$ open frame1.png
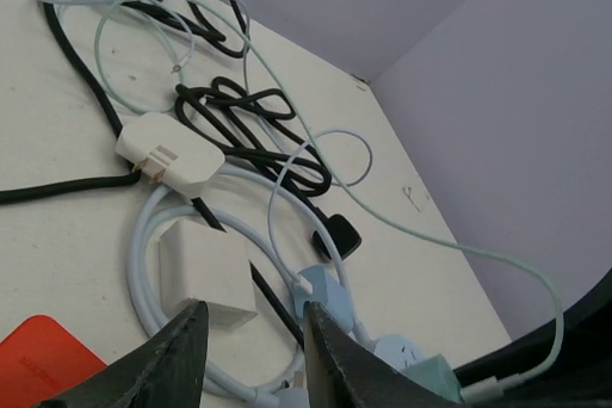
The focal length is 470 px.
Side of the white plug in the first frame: left.
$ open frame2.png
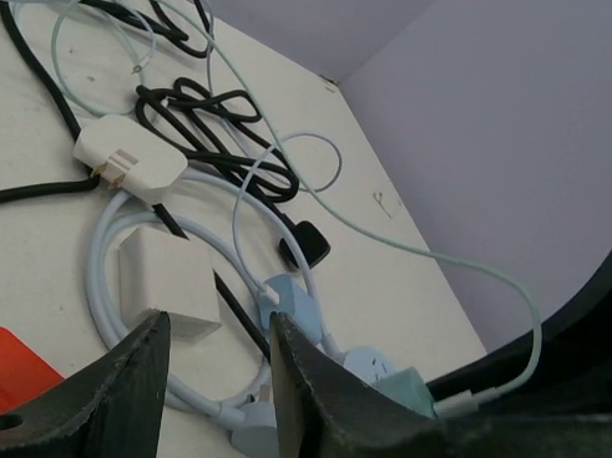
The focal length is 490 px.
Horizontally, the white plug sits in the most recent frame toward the left.
